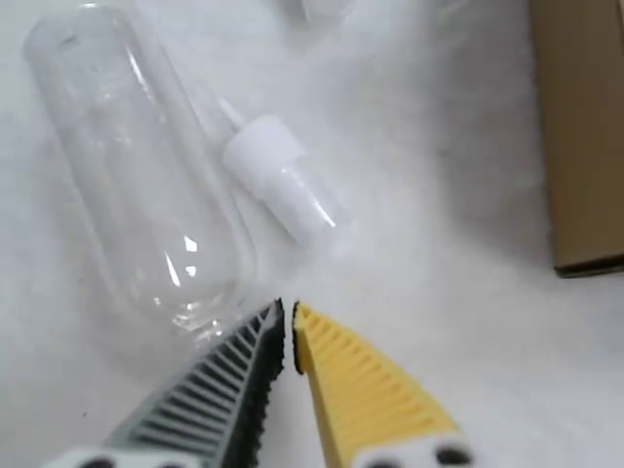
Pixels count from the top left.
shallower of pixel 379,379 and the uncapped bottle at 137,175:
Pixel 379,379
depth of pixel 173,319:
0.161 m
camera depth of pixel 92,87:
0.178 m
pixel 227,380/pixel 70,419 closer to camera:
Pixel 227,380
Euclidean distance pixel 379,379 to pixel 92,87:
0.160 m
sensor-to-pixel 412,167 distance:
0.160 m
